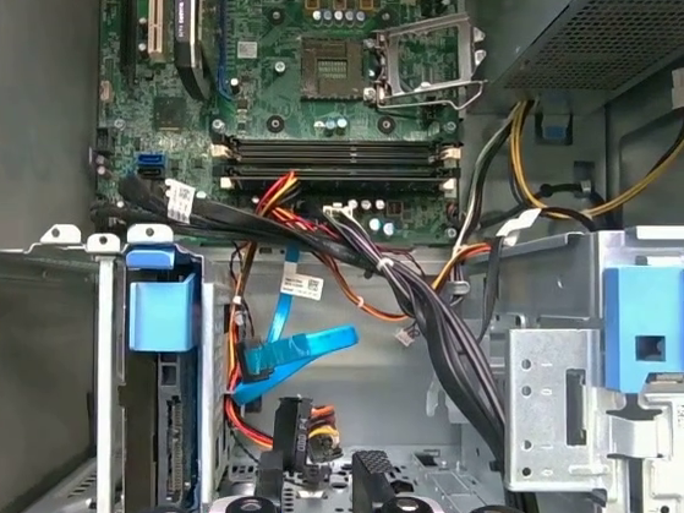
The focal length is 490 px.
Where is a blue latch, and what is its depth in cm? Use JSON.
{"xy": [640, 329], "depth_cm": 17.2}
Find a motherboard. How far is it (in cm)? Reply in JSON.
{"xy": [305, 99], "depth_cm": 32.8}
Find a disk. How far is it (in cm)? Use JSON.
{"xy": [162, 410], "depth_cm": 18.8}
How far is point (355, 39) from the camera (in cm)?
32.8
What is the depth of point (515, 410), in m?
0.180
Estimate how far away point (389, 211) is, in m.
0.321
